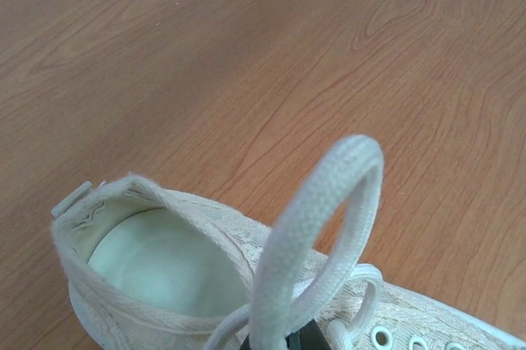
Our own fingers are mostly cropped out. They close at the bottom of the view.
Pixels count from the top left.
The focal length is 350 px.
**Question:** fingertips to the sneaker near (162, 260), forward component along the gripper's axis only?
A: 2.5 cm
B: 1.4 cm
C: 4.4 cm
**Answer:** C

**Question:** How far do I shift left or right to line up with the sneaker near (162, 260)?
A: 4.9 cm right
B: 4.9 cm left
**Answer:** B

